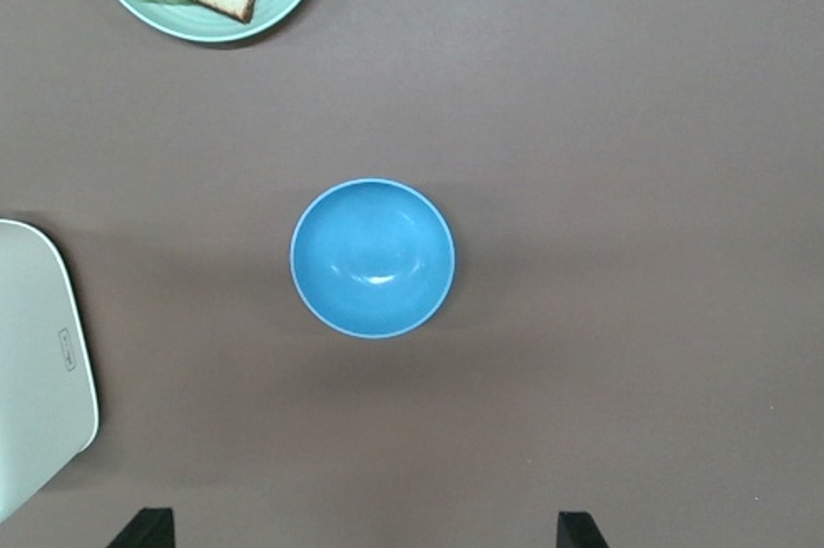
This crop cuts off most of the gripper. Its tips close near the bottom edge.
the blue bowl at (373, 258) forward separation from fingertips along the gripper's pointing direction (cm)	41.0
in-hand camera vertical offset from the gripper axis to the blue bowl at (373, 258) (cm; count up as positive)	4.7
